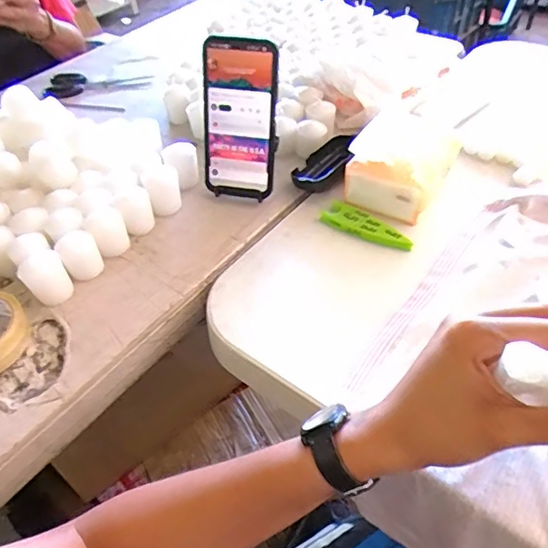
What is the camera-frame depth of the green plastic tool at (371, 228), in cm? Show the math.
Edges: (322, 211), (412, 246)
Real size parallel to the image plane ≈ 10.4 cm
Apparent size = √((412 − 322)² + (246 − 211)²) = 97 px
Focal length ≈ 500 px
Depth = focal length × real size ÷ apparent size = 500 × 10.4 ÷ 97 = 53.6 cm
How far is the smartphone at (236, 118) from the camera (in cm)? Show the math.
Edges: (240, 37), (240, 197)
Real size parallel to the image plane ≈ 17.3 cm
Apparent size = 197 − 37 = 160 px
Depth = focal length × real size ÷ apparent size = 500 × 17.3 ÷ 160 = 54.1 cm
